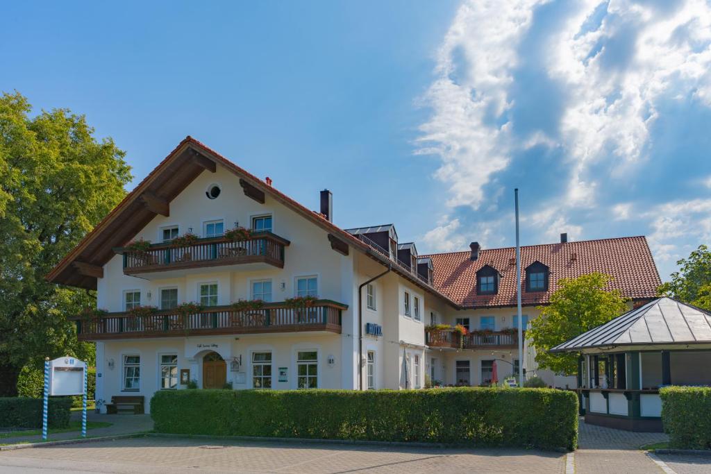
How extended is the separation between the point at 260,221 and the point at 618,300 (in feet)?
50.5

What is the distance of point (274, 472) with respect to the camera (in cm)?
1388

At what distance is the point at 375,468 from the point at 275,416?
5807mm

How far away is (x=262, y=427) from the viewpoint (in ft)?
63.7

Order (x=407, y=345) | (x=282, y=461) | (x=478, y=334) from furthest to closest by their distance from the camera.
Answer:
(x=478, y=334) → (x=407, y=345) → (x=282, y=461)

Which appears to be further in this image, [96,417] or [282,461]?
[96,417]

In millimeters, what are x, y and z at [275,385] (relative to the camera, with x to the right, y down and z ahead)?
(-3070, 5738, 27047)

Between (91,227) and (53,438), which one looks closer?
(53,438)

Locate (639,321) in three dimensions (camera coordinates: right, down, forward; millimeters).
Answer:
(8411, 2506, 20719)

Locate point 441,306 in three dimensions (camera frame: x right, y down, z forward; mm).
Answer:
(4891, 3928, 39625)

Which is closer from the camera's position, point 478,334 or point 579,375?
point 579,375

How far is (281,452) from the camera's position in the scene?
1705 cm

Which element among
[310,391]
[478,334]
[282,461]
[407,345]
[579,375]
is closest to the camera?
[282,461]

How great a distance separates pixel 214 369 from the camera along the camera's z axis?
28375 mm

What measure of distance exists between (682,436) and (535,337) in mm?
13449

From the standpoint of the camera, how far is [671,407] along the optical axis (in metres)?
15.6

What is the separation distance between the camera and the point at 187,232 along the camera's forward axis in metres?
29.5

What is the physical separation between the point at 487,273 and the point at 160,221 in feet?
62.9

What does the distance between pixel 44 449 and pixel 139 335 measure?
9.74 meters

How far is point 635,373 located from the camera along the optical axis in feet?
65.7

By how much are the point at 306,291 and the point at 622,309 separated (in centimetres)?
1349

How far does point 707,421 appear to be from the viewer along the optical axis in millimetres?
15336

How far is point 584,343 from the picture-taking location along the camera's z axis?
2147cm
